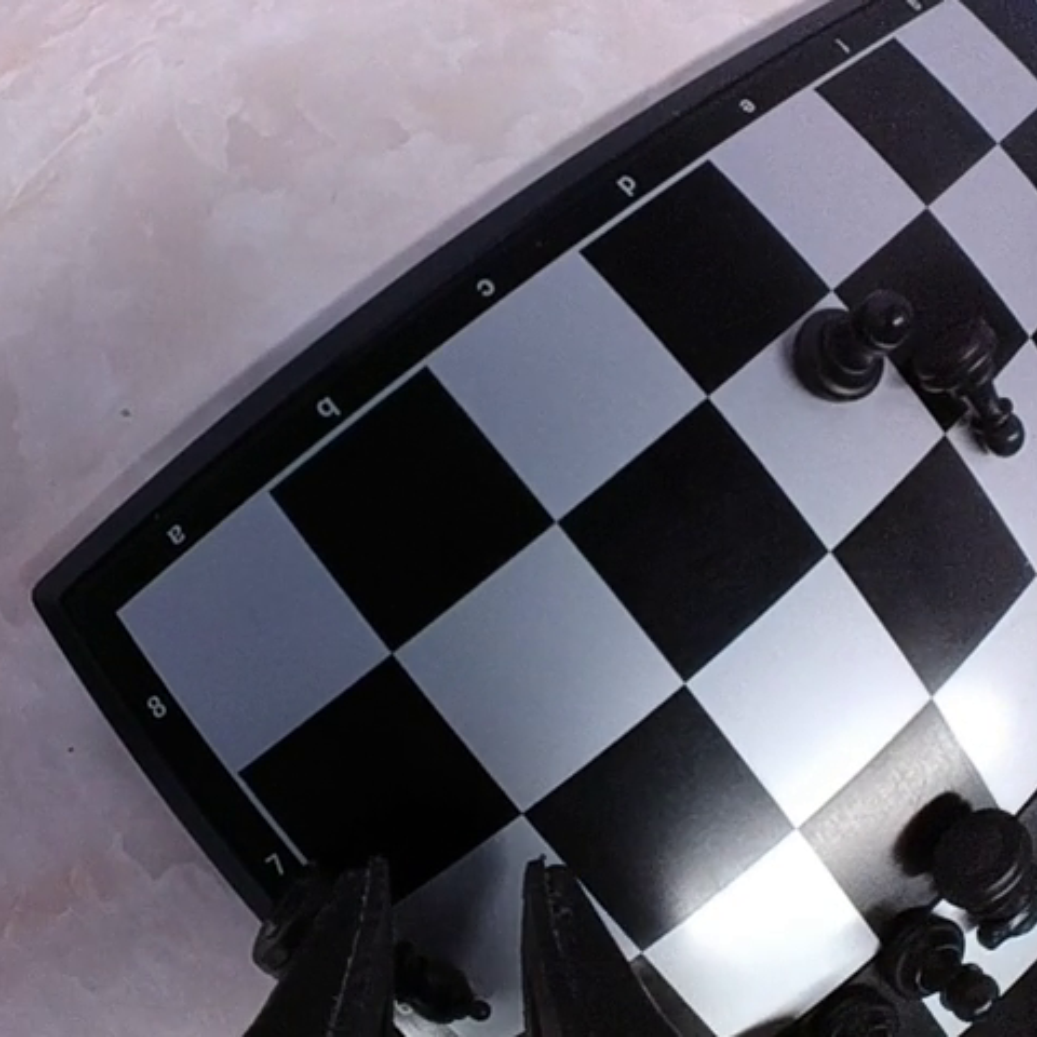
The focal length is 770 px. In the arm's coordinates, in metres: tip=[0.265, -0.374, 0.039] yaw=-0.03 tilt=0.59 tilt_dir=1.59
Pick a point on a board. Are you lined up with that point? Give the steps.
Board: pixel (532, 577)
Going straight down, the gripper lands at: (457, 863)
Offset right in the picture ≈ 0.012 m
Offset up in the picture ≈ 0.044 m
Picture right, in the arm's axes = (cos(yaw), sin(yaw)) = (cos(-0.03), sin(-0.03)) = (1.000, -0.030)
Picture up, in the arm's axes = (-sin(yaw), cos(yaw)) = (0.030, 1.000)
Move = offset right · picture right + offset up · picture up = 0.012 · (1.000, -0.030) + 0.044 · (0.030, 1.000) = (0.013, 0.044) m
Goal = tip + move = (0.265, -0.374) + (0.013, 0.044) = (0.278, -0.330) m
Distance to move = √(0.013² + 0.044²) = 0.046 m
Lined up (within 0.02 m)? 0.046 ≥ 0.02, so no
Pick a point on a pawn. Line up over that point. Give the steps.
Pawn: pixel (843, 346)
Going straight down, the gripper lands at: (457, 863)
Offset right in the picture ≈ 0.062 m
Offset up in the picture ≈ 0.077 m
Picture right, in the arm's axes = (cos(yaw), sin(yaw)) = (cos(-0.03), sin(-0.03)) = (1.000, -0.030)
Picture up, in the arm's axes = (-sin(yaw), cos(yaw)) = (0.030, 1.000)
Move = offset right · picture right + offset up · picture up = 0.062 · (1.000, -0.030) + 0.077 · (0.030, 1.000) = (0.064, 0.075) m
Goal = tip + move = (0.265, -0.374) + (0.064, 0.075) = (0.329, -0.299) m
Distance to move = √(0.064² + 0.075²) = 0.099 m
Already lined up (within 0.02 m)? 0.099 ≥ 0.02, so no
